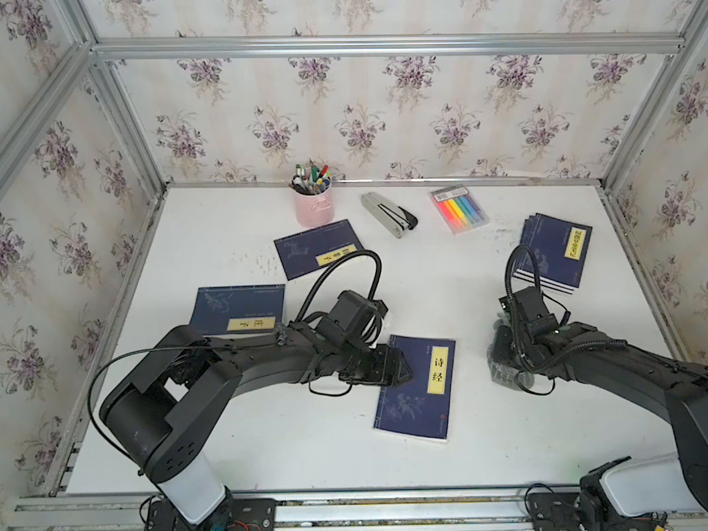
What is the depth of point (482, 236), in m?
1.129
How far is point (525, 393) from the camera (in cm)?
76.4
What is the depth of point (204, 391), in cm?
46.4
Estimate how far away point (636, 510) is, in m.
0.608
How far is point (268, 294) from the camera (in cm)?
101.4
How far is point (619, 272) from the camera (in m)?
1.077
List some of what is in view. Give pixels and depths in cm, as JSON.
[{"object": "blue book", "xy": [561, 245], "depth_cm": 108.2}, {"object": "grey patterned cloth", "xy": [503, 374], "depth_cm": 90.1}, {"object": "pink pen cup", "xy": [314, 212], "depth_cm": 108.1}, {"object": "blue book", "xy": [223, 311], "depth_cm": 98.4}, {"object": "grey black stapler", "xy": [396, 224], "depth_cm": 112.0}, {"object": "blue book", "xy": [304, 253], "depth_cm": 108.6}]
